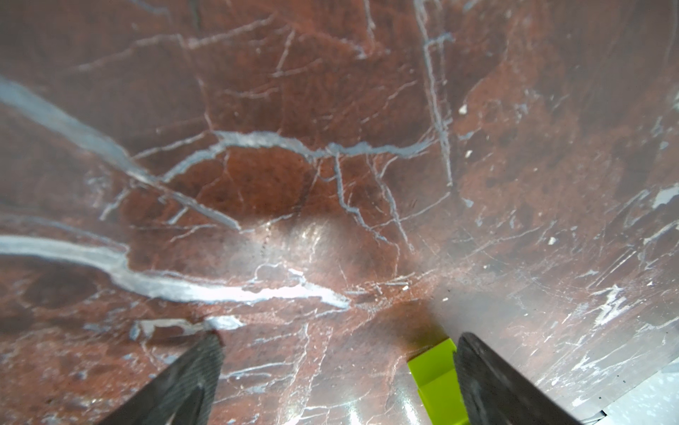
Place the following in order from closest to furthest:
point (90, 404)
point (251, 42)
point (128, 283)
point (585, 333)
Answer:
point (251, 42) → point (128, 283) → point (90, 404) → point (585, 333)

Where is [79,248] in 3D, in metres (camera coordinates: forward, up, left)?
(0.066, -0.009, 0.072)

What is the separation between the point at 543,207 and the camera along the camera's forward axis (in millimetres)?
112

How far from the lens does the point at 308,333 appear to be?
0.112 meters

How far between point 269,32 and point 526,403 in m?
0.106

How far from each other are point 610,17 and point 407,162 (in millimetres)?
74

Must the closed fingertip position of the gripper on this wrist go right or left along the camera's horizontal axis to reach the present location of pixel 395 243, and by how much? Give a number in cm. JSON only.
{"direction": "right", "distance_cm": 2.3}

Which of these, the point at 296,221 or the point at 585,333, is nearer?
the point at 296,221

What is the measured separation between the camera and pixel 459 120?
78 mm

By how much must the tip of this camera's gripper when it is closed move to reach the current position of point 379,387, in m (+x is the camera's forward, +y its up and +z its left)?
(0.064, -0.058, -0.027)

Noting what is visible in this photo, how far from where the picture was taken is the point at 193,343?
0.311 ft

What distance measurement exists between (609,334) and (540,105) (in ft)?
0.996

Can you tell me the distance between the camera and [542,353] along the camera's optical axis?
0.218 metres

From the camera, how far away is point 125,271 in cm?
7.3

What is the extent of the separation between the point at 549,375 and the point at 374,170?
0.336m

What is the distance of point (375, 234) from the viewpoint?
93 millimetres

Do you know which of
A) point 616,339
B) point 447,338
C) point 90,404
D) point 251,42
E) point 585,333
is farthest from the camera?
point 616,339

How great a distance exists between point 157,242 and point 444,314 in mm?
139

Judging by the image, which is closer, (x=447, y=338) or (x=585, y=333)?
(x=447, y=338)

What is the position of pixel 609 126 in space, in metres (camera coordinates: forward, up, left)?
(0.098, 0.033, -0.111)

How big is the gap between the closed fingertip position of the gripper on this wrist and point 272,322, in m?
0.030

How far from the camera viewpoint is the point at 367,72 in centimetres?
6.4

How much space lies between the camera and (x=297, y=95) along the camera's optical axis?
0.204ft

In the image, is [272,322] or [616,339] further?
[616,339]

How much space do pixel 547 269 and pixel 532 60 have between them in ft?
0.394

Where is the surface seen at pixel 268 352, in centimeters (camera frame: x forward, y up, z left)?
(11.0, -6.0, 3.2)

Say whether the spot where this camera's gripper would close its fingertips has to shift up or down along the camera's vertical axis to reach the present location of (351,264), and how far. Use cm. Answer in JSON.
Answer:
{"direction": "up", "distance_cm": 3.1}
